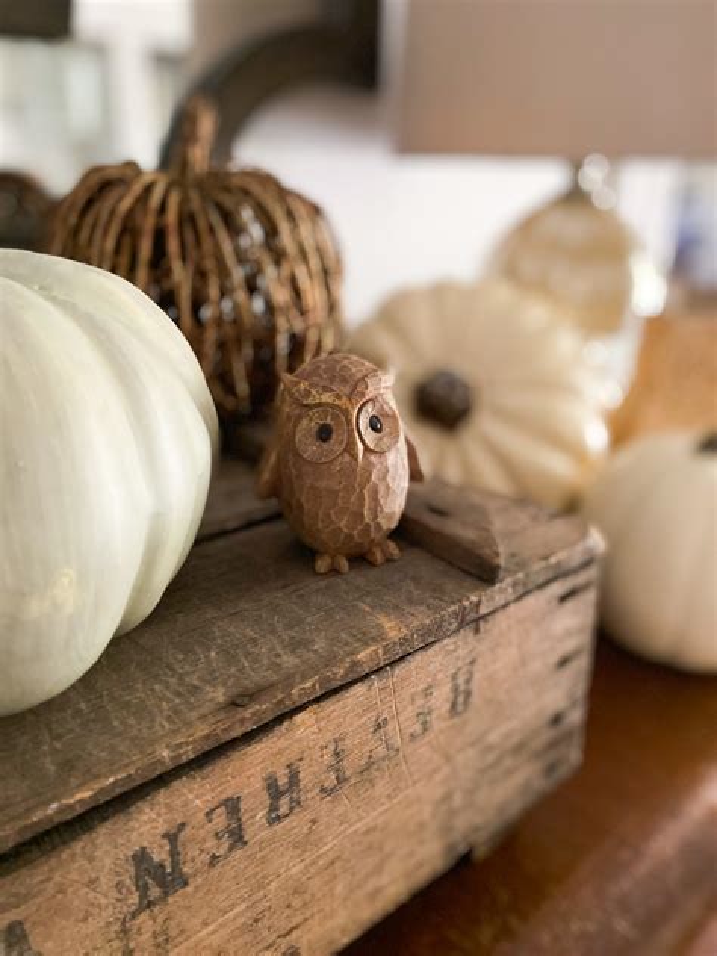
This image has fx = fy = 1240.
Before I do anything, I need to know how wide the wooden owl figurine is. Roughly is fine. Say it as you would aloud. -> eight centimetres
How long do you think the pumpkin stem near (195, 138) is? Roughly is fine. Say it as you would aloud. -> five centimetres
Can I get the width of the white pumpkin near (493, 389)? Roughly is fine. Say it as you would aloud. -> nineteen centimetres
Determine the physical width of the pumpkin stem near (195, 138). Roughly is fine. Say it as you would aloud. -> two centimetres
